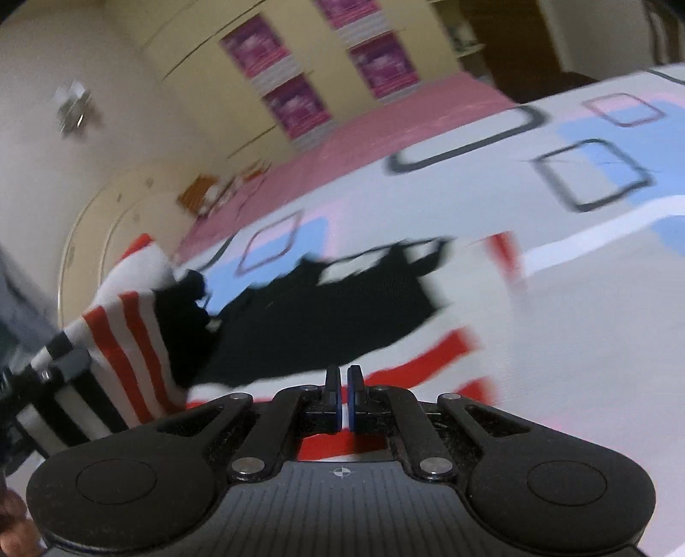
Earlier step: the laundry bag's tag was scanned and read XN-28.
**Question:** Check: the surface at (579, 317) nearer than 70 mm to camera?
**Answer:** no

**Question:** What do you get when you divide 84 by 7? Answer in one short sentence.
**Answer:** 84 divided by 7 is 12.

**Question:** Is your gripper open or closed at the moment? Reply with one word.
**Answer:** Closed

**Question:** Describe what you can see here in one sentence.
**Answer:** A black gripper is in front of a bed with a patterned cover, where a piece of fabric with red, white and black areas is lying partly bunched up.

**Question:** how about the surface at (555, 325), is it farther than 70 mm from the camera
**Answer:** yes

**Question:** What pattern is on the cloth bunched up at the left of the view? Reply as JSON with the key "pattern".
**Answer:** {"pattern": "stripes"}

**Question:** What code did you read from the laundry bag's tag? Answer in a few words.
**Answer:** The code was XN-28.

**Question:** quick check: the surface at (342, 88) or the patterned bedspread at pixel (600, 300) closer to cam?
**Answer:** patterned bedspread at pixel (600, 300)

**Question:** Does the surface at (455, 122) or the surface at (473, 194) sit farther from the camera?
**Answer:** surface at (455, 122)

